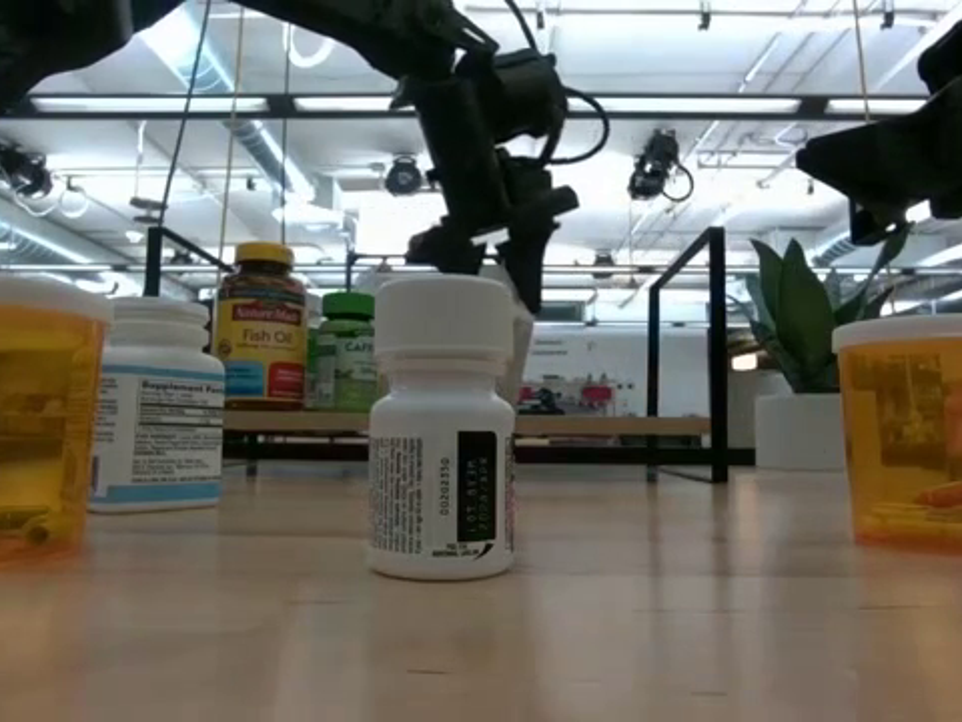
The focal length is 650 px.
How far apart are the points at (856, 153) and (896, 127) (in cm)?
2.4
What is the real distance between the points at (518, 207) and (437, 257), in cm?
13.2
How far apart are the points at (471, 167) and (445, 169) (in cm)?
2.3
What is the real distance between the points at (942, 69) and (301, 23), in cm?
45.7
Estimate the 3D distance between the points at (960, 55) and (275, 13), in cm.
47.7
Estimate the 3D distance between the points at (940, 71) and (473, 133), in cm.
32.4
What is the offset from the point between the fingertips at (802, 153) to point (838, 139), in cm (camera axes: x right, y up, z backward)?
1.3, 0.4, 1.4
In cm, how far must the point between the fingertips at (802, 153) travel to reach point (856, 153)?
2.8
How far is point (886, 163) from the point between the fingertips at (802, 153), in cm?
4.4
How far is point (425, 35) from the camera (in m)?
0.53
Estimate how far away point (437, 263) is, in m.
0.62
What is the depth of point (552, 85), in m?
0.58
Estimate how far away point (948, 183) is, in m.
0.35
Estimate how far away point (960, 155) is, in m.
0.34
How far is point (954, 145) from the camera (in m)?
0.35
